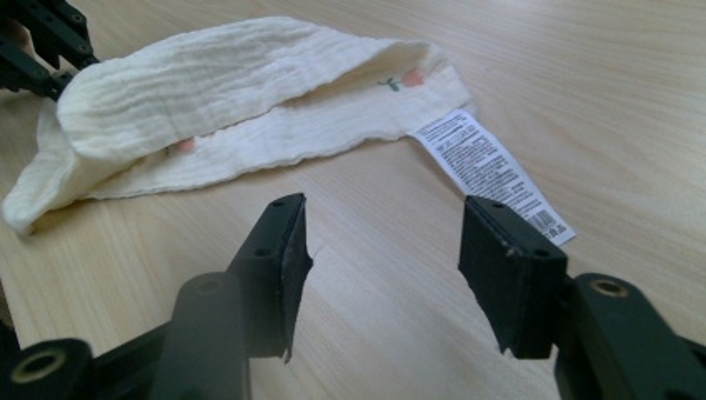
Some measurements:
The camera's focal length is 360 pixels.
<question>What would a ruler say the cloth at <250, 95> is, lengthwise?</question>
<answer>Around 27 cm.</answer>
